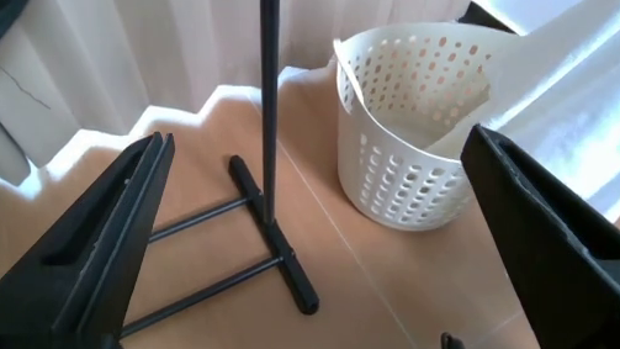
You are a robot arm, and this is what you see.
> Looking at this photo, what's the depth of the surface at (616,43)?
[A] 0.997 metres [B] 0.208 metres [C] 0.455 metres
C
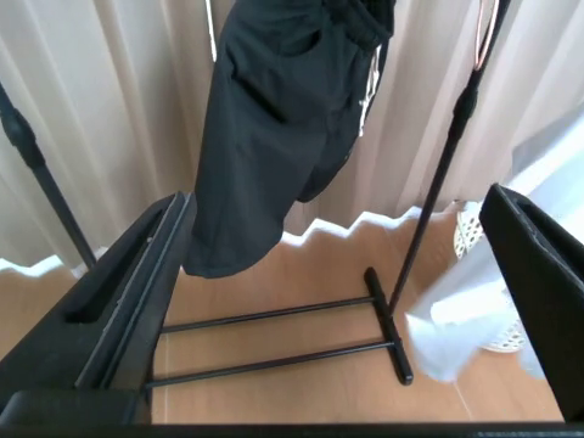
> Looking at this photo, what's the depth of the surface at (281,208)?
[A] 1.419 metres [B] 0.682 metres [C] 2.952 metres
B
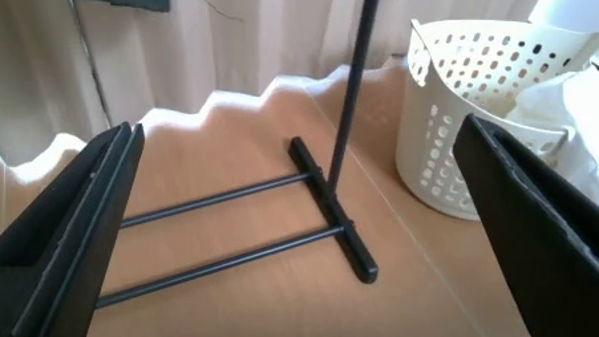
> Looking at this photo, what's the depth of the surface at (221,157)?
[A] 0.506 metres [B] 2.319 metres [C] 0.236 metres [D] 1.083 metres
D
